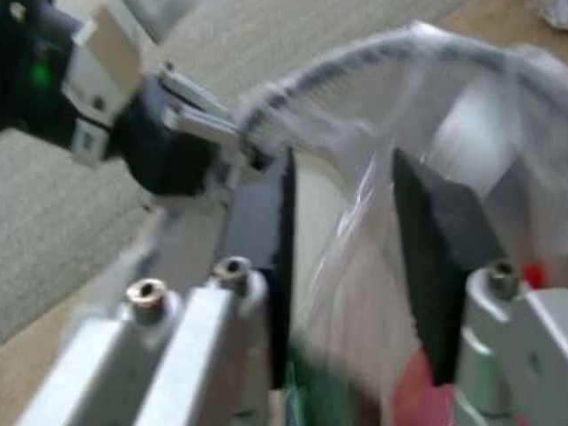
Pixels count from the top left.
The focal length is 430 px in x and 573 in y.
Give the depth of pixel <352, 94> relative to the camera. The distance from the camera to pixel <352, 94> comes out to 213 millimeters.
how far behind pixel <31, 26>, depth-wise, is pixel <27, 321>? Measured from the camera, pixel <27, 321> sits behind pixel <31, 26> by 531 millimeters.
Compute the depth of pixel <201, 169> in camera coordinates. Seen from the camera, pixel <201, 169> lies at a depth of 207 millimeters.
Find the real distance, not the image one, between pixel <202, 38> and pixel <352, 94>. In the real scene, pixel <202, 38> and pixel <352, 94> are separated by 1027 millimeters, point to point.
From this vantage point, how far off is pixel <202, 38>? Relative to the camera, pixel <202, 38> sits at a depth of 1158 millimeters.
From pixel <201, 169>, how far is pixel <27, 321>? Pixel <201, 169> and pixel <27, 321> sit about 635 millimeters from each other.
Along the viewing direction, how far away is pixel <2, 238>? Relative to the camera, pixel <2, 238> sits at a depth of 847 millimeters.
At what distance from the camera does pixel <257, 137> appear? The camera is separated from pixel <257, 137> by 224 millimeters.
